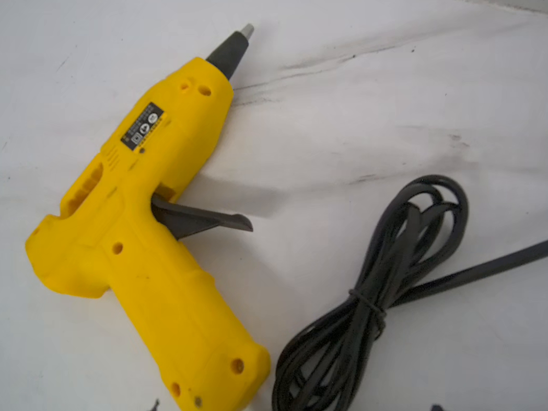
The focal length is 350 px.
Measured from the camera, pixel column 11, row 313 sits behind pixel column 218, row 319 by 5.2 centimeters.
The distance of pixel column 394, row 94 from the yellow hot melt glue gun @ column 146, row 222 is about 11.9 centimeters.
The camera is separated from the yellow hot melt glue gun @ column 146, row 222 by 14.1 centimeters.
In camera coordinates, pixel column 152, row 367 has a depth of 14.7 centimeters.
The camera sees pixel column 407, row 322 at a depth of 12.8 centimeters.
In this image, pixel column 394, row 94 is behind pixel column 497, row 236 by roughly 3.0 centimeters.
